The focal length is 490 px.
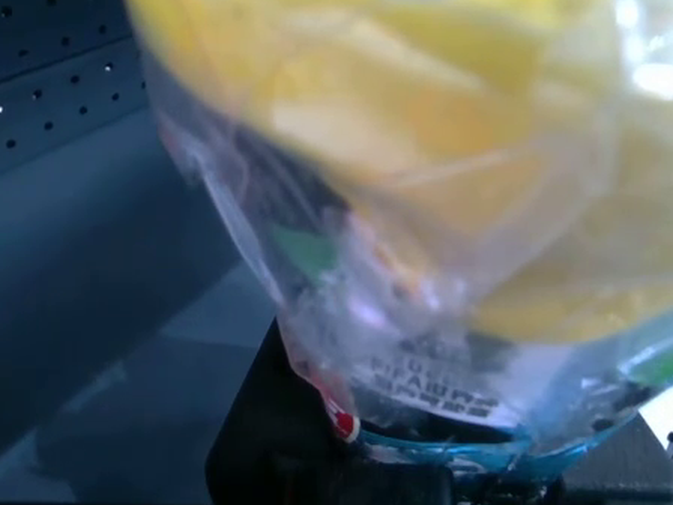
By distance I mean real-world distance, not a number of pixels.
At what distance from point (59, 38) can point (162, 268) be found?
0.15m

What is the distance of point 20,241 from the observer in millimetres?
295

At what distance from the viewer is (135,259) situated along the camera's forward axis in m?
0.30

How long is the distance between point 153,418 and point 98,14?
24.8cm

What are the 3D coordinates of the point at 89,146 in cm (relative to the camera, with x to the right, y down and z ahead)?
(-16.7, -7.2, 35.2)

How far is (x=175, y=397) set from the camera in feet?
0.82

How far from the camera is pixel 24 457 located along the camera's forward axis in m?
0.22

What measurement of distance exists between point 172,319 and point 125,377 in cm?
3.9

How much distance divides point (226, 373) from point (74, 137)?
207 mm

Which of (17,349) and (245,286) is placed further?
(245,286)

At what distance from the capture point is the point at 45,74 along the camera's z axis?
0.32 meters

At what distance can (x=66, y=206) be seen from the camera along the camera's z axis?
0.32 metres

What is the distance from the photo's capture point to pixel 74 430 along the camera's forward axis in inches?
9.21

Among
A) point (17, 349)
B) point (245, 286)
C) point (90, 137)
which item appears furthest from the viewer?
point (90, 137)

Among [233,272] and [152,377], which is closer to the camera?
[152,377]

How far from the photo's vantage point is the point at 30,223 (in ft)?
1.00

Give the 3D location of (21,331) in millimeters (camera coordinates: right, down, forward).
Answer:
(-158, 40, 261)

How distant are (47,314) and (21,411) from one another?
0.05 metres

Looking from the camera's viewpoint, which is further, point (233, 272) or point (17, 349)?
point (233, 272)

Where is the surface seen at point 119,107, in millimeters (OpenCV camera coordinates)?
(-154, -103, 368)

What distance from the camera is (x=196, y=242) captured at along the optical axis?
315 millimetres

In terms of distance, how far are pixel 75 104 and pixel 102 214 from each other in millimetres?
83

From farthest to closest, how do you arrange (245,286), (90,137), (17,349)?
(90,137)
(245,286)
(17,349)
